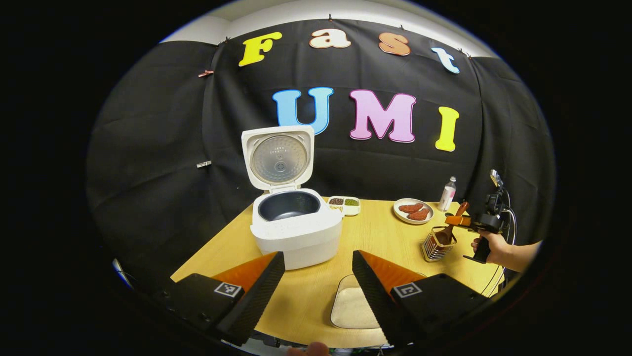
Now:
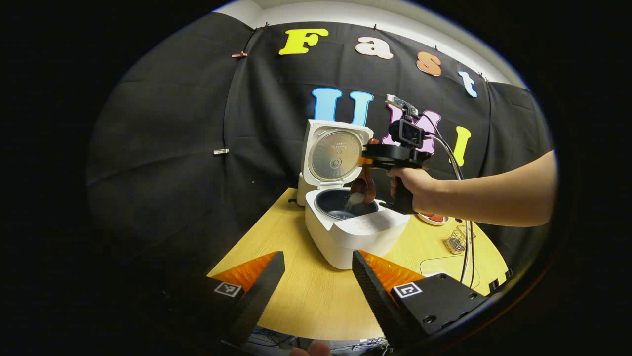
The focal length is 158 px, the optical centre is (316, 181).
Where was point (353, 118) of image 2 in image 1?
[316, 115]
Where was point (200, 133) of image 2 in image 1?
[183, 150]
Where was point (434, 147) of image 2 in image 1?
[413, 133]
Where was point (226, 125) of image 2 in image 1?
[206, 139]
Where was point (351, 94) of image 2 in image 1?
[310, 91]
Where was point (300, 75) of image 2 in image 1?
[260, 82]
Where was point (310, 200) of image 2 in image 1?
[255, 205]
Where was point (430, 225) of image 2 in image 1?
[408, 224]
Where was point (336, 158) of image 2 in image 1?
[280, 162]
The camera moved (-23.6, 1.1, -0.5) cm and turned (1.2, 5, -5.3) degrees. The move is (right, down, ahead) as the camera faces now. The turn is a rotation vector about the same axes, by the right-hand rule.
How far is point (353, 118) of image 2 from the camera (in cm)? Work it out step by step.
Match in image 1: (316, 115)
Lens distortion: too large to triangulate
Depth by eye ≈ 77.0 cm
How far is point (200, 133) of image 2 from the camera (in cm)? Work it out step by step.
Match in image 1: (183, 150)
Lens distortion: too large to triangulate
Depth by eye ≈ 61.4 cm
